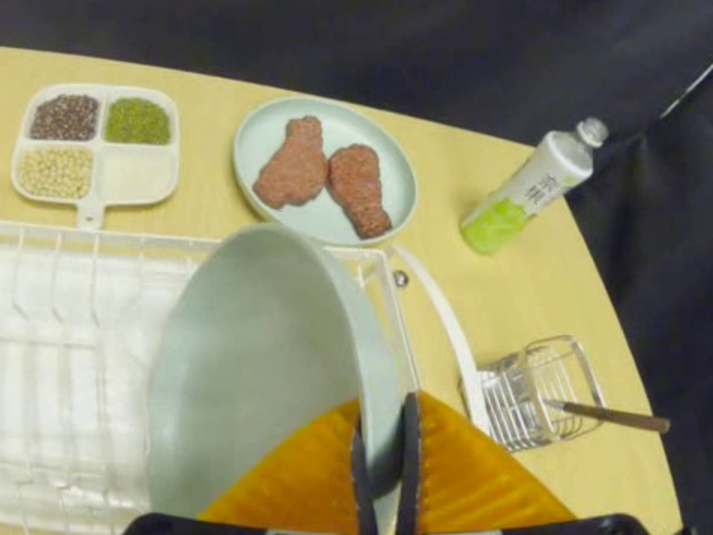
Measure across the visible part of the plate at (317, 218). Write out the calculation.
Actual size ~ 21.3 cm
Edges: (238, 132), (413, 208)
Apparent size = sqrt((413 - 238)**2 + (208 - 132)**2) = 191 px
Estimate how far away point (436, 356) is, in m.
0.44
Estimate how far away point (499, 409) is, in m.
0.39
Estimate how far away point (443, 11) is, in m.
0.63
